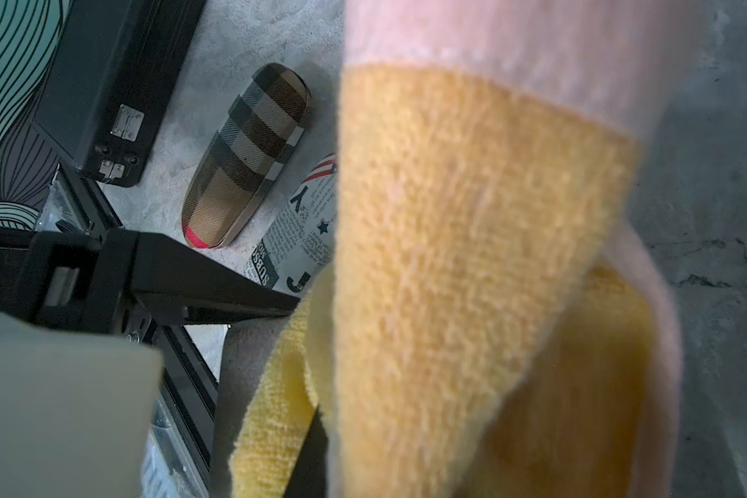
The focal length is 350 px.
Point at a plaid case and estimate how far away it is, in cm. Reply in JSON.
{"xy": [253, 143], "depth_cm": 26.5}
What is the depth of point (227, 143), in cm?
27.3
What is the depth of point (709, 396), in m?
0.14
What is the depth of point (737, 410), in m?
0.14
